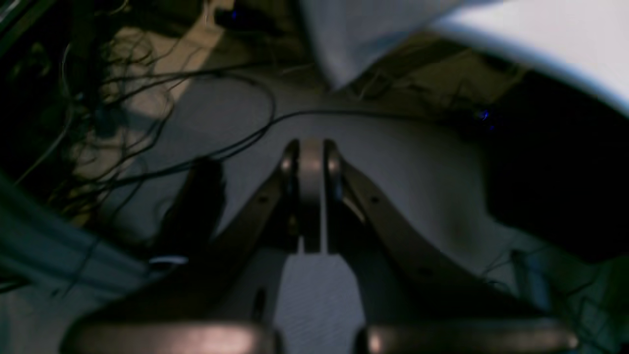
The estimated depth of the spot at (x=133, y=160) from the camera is 0.815m.
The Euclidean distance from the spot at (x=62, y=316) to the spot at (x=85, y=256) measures 0.521m.
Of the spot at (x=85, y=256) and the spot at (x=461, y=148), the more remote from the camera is the spot at (x=461, y=148).
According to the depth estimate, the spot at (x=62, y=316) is 0.614m from the camera.
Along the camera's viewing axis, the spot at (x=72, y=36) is 0.738m out.
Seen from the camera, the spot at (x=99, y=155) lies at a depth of 0.797m.
